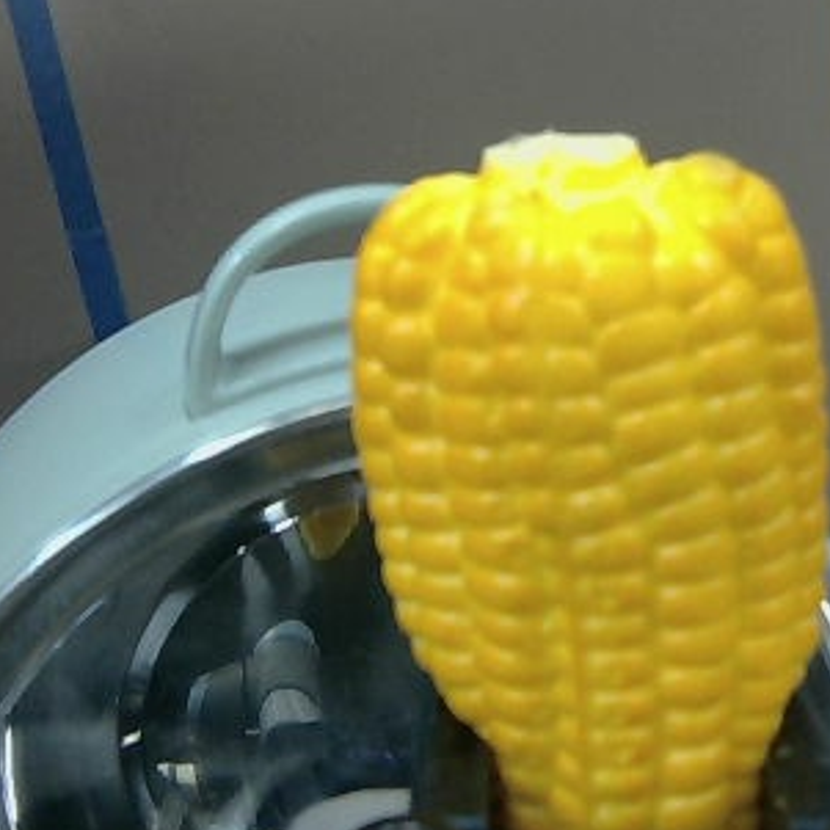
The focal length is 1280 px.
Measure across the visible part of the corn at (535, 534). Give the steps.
Physical size ~ 4.5 cm
Edge pixels: (376, 534), (828, 534)
Apparent size = 828 - 376 = 452 px
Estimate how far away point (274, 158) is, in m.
0.358
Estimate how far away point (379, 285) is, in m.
0.120
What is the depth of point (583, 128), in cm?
38.1
